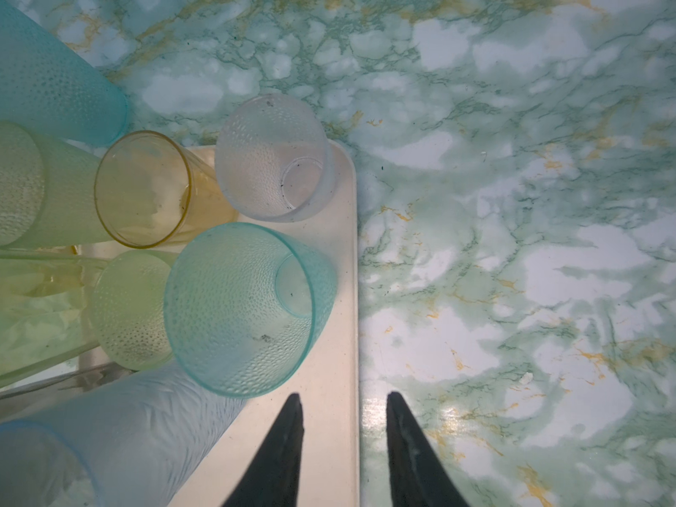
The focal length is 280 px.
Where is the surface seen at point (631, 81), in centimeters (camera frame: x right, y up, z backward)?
(22.6, 12.5, -21.1)

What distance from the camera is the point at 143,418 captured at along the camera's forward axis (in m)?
0.154

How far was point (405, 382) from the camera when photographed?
239mm

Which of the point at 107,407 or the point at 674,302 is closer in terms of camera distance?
the point at 107,407

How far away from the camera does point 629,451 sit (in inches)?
8.33

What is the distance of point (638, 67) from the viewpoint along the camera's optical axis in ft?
0.688

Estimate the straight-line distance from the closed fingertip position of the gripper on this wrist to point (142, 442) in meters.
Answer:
0.118

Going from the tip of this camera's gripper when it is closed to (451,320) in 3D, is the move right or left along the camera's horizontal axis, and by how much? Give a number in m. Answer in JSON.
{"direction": "right", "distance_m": 0.093}

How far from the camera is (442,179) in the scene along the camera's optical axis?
0.767ft

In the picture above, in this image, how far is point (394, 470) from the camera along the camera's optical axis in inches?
3.24

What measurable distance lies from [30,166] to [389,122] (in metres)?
0.250

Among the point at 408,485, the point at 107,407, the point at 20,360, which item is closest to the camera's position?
the point at 408,485

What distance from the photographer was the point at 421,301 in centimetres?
23.6

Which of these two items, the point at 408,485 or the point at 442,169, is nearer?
the point at 408,485

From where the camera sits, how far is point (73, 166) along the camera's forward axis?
7.68 inches

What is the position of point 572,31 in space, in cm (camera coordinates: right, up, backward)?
(18.6, 16.6, -21.7)

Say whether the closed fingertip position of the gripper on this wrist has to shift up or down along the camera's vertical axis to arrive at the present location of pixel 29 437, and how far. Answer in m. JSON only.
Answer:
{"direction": "down", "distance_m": 0.026}

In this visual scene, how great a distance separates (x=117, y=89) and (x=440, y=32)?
0.303 m

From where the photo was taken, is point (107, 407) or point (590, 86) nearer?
point (107, 407)

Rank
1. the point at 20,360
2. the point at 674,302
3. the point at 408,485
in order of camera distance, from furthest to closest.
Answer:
the point at 674,302 → the point at 20,360 → the point at 408,485

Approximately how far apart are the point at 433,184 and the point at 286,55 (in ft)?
0.569

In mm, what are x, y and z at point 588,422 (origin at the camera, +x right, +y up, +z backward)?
(191, -121, -216)

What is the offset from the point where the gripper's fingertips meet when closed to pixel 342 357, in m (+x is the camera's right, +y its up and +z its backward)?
(0.004, -0.035, -0.148)

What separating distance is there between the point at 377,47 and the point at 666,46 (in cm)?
21.9

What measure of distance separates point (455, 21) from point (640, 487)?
1.212 feet

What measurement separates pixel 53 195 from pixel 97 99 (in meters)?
0.118

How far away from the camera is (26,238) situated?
184mm
